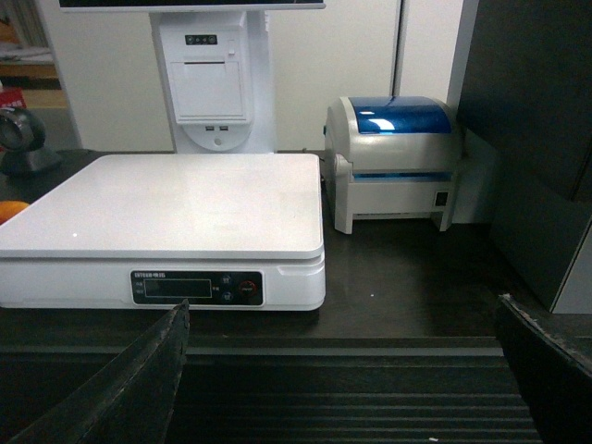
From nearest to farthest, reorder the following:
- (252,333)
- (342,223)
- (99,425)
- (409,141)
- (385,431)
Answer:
1. (99,425)
2. (252,333)
3. (385,431)
4. (409,141)
5. (342,223)

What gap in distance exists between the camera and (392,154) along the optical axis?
493mm

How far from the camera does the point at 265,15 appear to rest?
0.600 m

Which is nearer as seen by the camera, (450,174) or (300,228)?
(300,228)

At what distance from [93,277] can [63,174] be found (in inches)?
20.56

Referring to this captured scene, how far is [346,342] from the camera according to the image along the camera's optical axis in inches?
14.98

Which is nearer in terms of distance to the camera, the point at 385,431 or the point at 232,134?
the point at 385,431

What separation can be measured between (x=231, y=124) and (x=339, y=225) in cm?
26.2

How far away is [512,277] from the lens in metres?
0.461

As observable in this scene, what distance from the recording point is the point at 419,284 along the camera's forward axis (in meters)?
0.453

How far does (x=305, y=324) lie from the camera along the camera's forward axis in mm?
393

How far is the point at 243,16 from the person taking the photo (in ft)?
1.810

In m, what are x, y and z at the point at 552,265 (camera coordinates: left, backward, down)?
(-0.269, -0.397, 0.037)

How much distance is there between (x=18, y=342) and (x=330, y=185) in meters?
0.430

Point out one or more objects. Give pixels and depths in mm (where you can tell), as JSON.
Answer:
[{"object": "dark panel", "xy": [532, 139], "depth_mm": 331}, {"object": "white scale", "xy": [177, 198]}, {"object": "blue-and-white label printer", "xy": [393, 162], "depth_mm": 496}]

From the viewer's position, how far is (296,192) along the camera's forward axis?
47.5cm

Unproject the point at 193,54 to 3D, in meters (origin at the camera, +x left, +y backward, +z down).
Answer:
(0.163, -0.565, -0.268)

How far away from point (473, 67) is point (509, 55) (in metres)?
0.091
